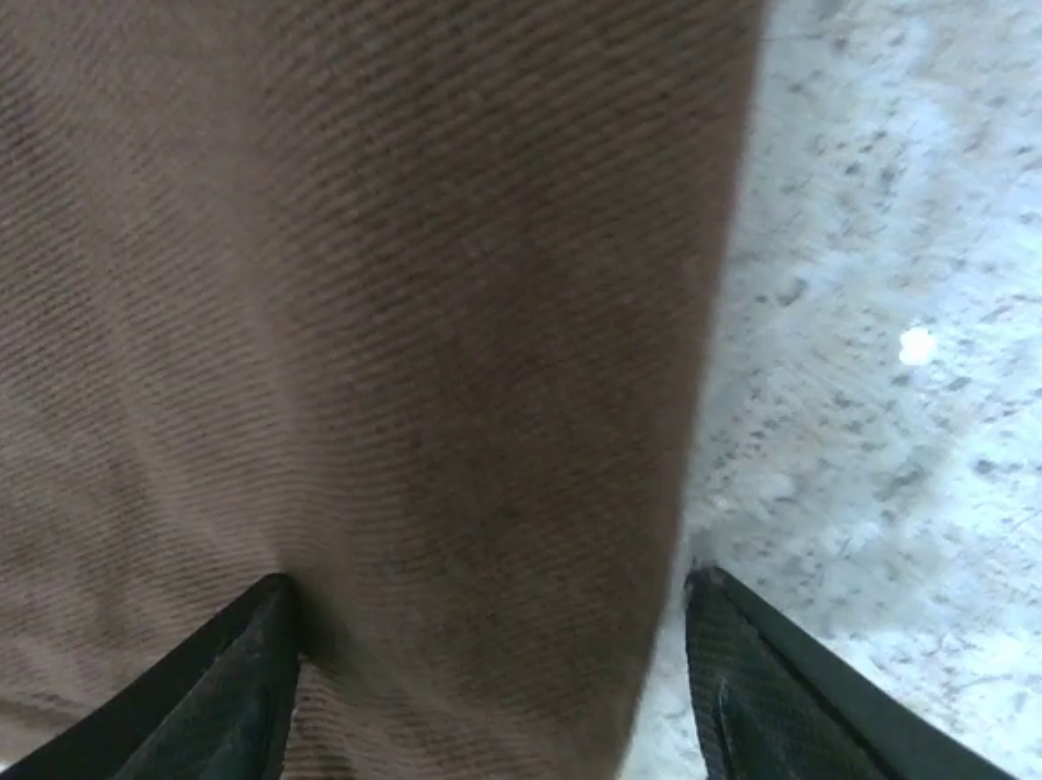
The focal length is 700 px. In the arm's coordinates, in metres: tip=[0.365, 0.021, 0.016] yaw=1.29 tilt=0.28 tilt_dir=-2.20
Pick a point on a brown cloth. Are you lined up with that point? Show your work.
Brown cloth: at (316, 232)
Going straight down, the gripper lands at: (493, 611)
Error right in the picture ≈ -0.019 m
Error up in the picture ≈ 0.052 m
Picture right, in the arm's axes = (cos(yaw), sin(yaw)) = (cos(1.29), sin(1.29)) = (0.277, 0.961)
Picture up, in the arm's axes = (-sin(yaw), cos(yaw)) = (-0.961, 0.277)
Move = error right × picture right + error up × picture up = -0.019 × (0.277, 0.961) + 0.052 × (-0.961, 0.277) = (-0.055, -0.004) m
Target = tip + move = (0.365, 0.021) + (-0.055, -0.004) = (0.310, 0.017) m
Distance to move = √((-0.055)² + (-0.004)²) = 0.055 m
Lined up (within 0.02 m)? 0.055 ≥ 0.02, so no
